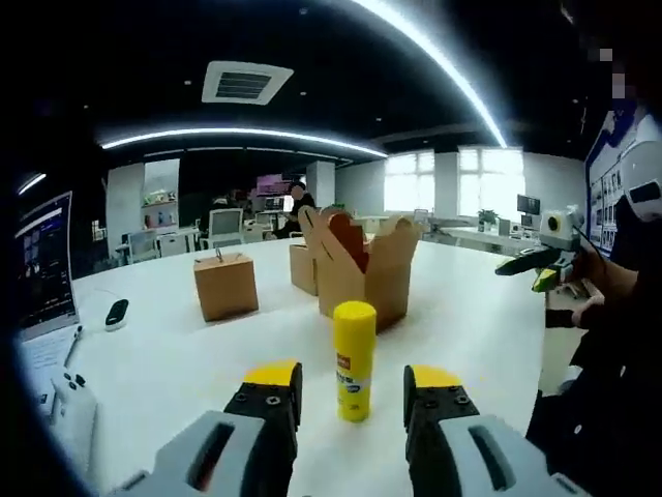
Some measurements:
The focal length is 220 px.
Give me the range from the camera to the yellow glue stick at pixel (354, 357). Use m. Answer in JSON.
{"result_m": 0.12}
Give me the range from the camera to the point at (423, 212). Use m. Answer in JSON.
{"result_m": 4.62}
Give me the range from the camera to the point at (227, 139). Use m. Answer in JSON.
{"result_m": 3.54}
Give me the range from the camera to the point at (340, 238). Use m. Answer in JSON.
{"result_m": 0.33}
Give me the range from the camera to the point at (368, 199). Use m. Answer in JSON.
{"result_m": 5.87}
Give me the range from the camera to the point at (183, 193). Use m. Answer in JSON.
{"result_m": 3.75}
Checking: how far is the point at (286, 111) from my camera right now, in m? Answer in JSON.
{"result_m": 2.66}
